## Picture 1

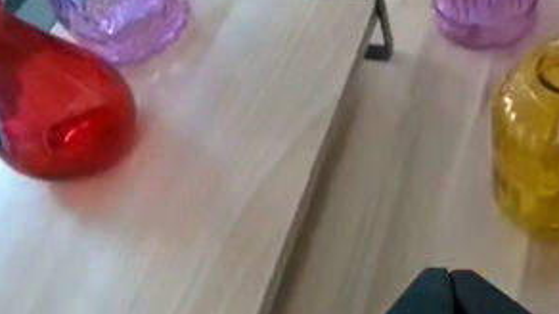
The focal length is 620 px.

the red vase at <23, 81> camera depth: 29.7 cm.
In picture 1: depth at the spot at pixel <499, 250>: 29.4 cm.
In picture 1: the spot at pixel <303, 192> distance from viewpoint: 29.5 cm.
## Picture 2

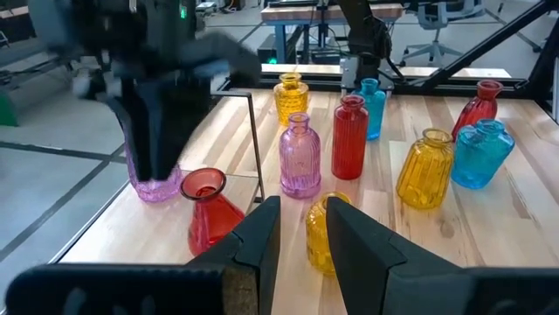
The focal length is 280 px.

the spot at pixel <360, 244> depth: 7.3 cm.
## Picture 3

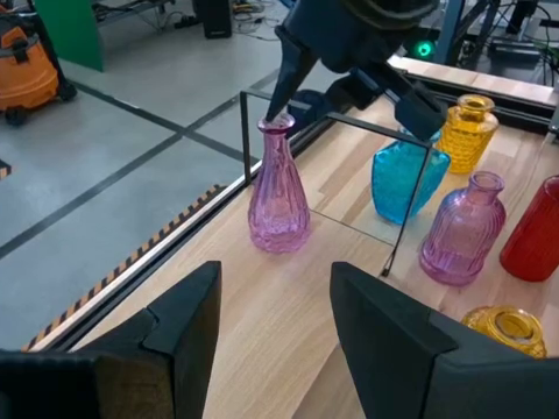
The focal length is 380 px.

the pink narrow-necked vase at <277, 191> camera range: 38.4 cm.
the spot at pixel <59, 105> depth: 252.7 cm.
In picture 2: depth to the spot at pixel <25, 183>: 186.6 cm.
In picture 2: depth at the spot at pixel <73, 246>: 34.2 cm.
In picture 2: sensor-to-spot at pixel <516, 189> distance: 42.4 cm.
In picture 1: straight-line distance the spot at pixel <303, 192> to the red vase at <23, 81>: 13.0 cm.
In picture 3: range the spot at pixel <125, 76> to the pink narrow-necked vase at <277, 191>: 293.9 cm.
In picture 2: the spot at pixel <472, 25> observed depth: 385.7 cm.
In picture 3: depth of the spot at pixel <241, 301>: 36.9 cm.
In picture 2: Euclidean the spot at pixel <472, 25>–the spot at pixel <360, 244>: 496.6 cm.
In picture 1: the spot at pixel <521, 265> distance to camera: 28.6 cm.
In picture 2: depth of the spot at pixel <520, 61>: 294.2 cm.
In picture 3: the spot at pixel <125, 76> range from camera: 285.8 cm.
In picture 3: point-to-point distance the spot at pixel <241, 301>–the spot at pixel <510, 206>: 39.6 cm.
